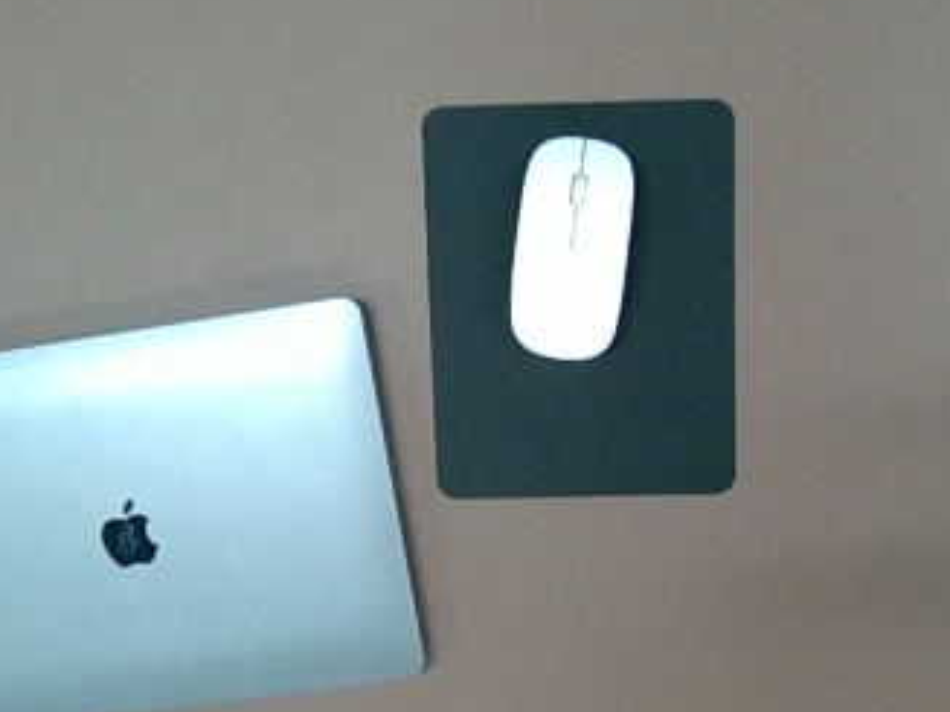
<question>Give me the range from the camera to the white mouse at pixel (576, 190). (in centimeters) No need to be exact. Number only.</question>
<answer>58</answer>
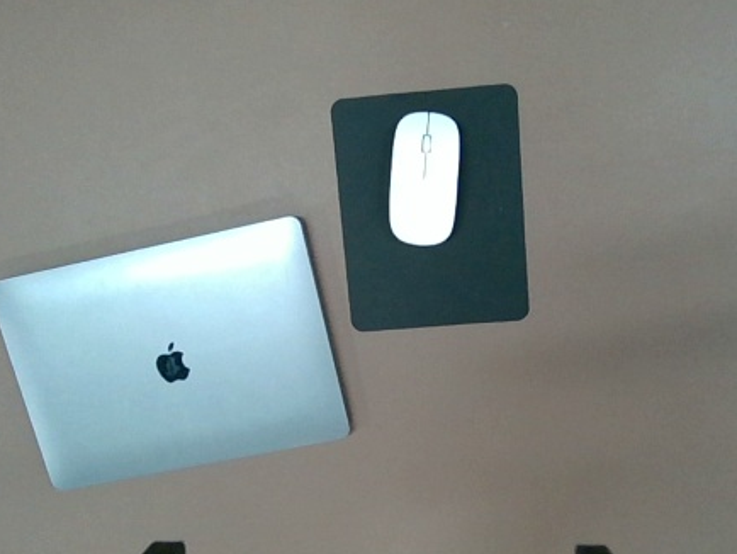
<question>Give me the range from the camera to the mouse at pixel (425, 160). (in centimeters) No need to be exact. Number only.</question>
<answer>56</answer>
